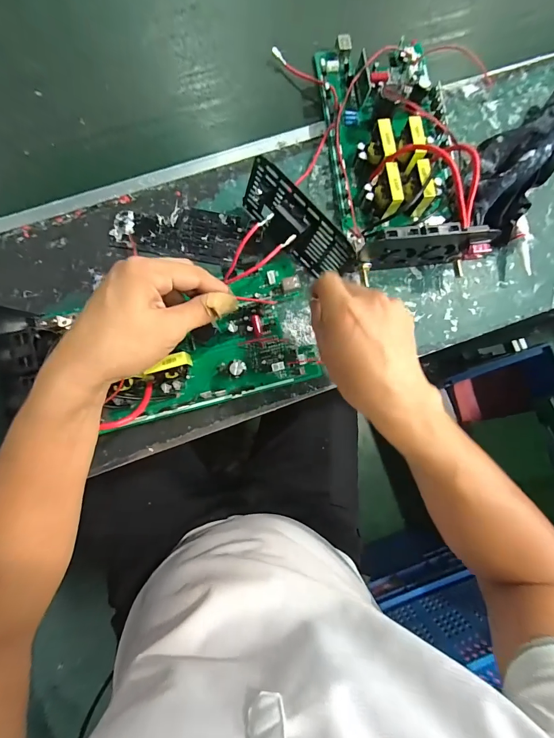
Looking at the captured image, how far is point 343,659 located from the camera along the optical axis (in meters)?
0.230

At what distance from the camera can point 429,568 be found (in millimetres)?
810

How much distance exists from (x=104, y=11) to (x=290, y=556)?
34.78 inches

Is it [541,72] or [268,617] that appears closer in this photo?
[268,617]

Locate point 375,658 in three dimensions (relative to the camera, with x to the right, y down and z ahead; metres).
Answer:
(0.067, 0.198, 0.231)

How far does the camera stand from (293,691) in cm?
21.3

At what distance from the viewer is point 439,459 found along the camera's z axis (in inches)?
10.07

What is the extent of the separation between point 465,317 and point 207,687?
0.405 m

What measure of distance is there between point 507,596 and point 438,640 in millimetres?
529

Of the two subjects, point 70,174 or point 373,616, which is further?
point 70,174

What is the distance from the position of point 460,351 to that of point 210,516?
0.960 metres

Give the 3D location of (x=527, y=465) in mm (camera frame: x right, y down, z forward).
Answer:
(672, 259, 906)

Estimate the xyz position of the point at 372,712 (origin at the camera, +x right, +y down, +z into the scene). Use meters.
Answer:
(0.055, 0.199, 0.196)

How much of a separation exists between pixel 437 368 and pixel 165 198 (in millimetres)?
999

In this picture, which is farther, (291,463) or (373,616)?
(291,463)

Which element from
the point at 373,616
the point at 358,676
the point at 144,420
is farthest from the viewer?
the point at 144,420

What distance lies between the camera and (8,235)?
14.03 inches

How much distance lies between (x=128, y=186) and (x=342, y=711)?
1.570 feet

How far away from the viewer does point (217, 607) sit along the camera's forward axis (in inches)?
12.02

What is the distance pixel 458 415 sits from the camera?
0.955 metres

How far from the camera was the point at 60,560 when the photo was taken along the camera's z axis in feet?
0.889

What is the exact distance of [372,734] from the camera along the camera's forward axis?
185 mm

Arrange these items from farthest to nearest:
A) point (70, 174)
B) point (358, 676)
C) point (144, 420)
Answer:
point (70, 174), point (144, 420), point (358, 676)
